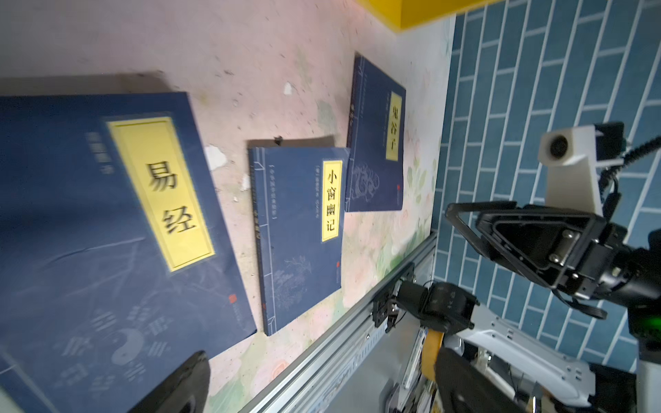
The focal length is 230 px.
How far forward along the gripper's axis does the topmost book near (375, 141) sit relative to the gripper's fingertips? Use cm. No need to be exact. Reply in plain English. The approach depth from the fingertips to the topmost book near (375, 141) is about 28 cm.
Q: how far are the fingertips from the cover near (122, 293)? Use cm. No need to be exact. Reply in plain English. The cover near (122, 293) sits 13 cm from the gripper's fingertips.
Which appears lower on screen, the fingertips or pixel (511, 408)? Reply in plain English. In the photo, pixel (511, 408) appears lower than the fingertips.
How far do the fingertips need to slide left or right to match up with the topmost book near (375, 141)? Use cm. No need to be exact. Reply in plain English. The lateral offset of the topmost book near (375, 141) from the gripper fingertips is 8 cm to the right.
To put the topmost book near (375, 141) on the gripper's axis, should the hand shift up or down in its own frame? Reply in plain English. In the gripper's own frame, pointing straight at the topmost book near (375, 141) requires the gripper to move up.
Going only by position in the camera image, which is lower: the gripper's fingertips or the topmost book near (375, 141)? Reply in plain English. The gripper's fingertips are lower in the camera image.
